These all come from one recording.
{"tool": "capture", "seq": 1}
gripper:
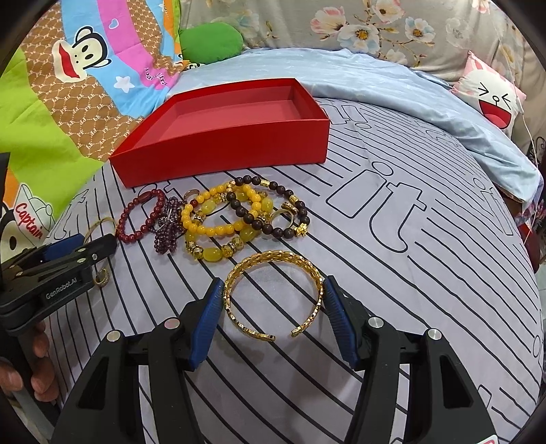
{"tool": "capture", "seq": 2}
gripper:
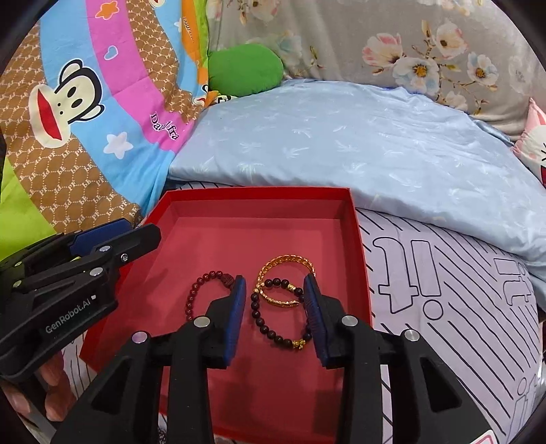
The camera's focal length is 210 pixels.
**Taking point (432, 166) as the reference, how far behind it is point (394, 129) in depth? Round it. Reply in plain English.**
Depth difference is 11cm.

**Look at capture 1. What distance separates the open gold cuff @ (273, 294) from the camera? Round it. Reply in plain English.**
13cm.

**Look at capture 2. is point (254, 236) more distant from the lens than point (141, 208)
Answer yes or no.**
No.

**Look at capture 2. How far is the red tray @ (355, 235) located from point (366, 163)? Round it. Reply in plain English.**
It's about 16cm.

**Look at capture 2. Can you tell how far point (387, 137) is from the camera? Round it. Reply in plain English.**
I'd estimate 35cm.

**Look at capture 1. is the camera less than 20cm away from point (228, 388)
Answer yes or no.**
Yes.

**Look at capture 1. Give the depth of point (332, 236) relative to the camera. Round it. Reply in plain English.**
I'd say 16cm.

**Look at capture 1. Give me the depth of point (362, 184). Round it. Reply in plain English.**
Somewhere near 19cm.

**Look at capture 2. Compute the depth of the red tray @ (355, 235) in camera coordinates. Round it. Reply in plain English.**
That's 19cm.

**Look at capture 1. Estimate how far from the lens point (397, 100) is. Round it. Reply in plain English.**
Point (397, 100) sits about 32cm away.

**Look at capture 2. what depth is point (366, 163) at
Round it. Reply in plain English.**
29cm from the camera.

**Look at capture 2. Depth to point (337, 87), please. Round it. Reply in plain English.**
Roughly 70cm.

